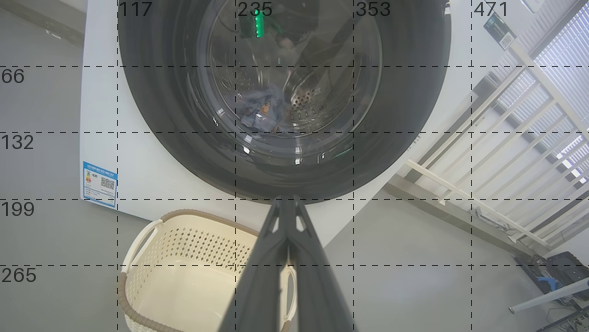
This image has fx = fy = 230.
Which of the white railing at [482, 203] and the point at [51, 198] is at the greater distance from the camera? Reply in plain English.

The white railing at [482, 203] sits farther back.

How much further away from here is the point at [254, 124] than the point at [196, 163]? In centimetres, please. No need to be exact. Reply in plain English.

Looks like 8 centimeters.

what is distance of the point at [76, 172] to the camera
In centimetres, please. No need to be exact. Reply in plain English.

Depth: 52 centimeters.

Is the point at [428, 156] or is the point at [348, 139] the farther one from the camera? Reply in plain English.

It's the point at [428, 156].

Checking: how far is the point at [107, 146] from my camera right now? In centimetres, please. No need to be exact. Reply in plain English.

The depth is 41 centimeters.

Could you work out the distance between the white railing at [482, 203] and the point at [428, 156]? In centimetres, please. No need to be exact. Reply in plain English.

Best guess: 62 centimeters.

